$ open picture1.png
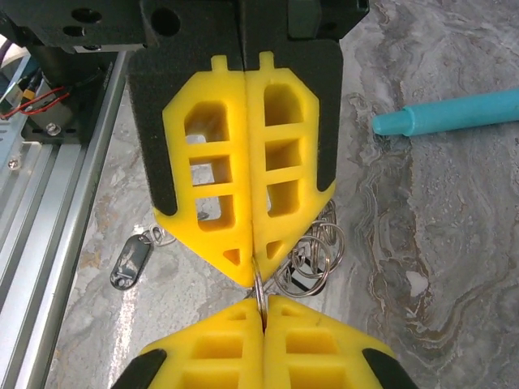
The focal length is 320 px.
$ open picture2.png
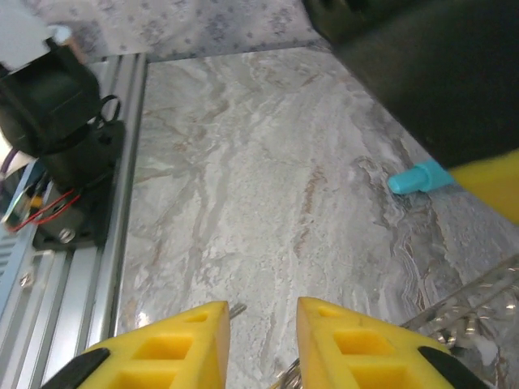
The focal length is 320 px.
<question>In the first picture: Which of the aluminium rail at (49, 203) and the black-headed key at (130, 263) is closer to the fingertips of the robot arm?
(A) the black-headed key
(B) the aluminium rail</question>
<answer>(A)</answer>
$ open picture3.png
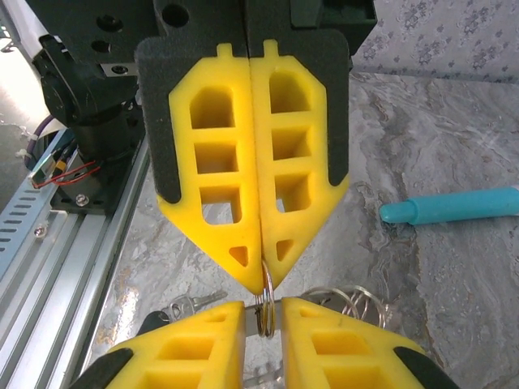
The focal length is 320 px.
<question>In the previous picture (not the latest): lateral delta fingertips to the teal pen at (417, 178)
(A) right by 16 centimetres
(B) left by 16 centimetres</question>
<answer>(A)</answer>
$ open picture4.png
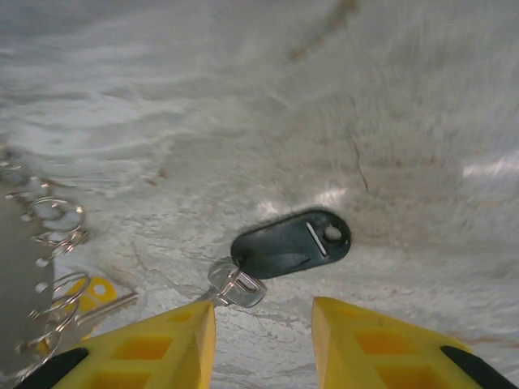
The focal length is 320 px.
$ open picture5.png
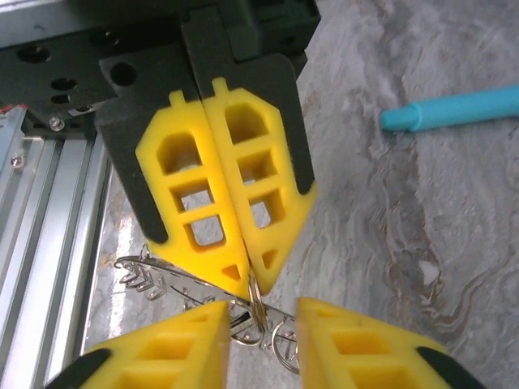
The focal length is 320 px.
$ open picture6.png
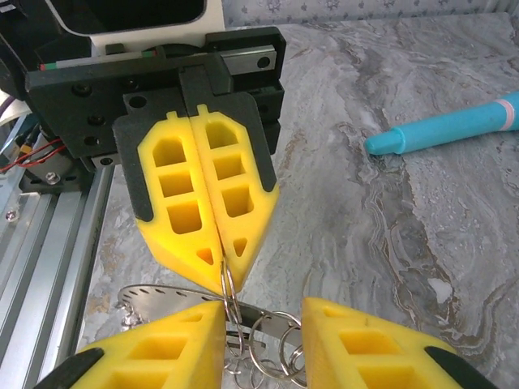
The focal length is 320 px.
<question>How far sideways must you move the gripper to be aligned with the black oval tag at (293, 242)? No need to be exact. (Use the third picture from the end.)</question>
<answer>right by 1 centimetre</answer>
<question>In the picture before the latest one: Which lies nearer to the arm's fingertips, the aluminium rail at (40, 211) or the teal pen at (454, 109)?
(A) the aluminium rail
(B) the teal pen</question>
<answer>(A)</answer>
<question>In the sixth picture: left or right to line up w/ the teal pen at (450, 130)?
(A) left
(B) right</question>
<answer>(B)</answer>
